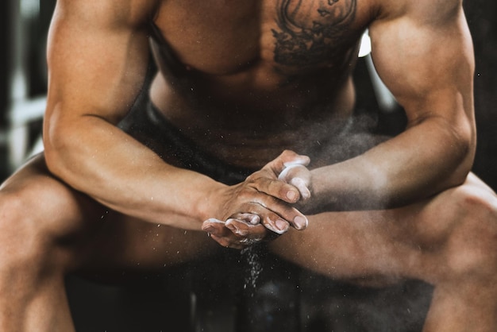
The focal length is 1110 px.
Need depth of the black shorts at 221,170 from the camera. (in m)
1.720 m
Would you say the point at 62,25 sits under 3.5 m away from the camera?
Yes
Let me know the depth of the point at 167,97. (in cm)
173.9 cm
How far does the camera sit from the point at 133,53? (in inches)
62.4 in
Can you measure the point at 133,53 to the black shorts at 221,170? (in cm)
24.7 cm
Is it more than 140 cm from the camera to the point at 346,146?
Yes
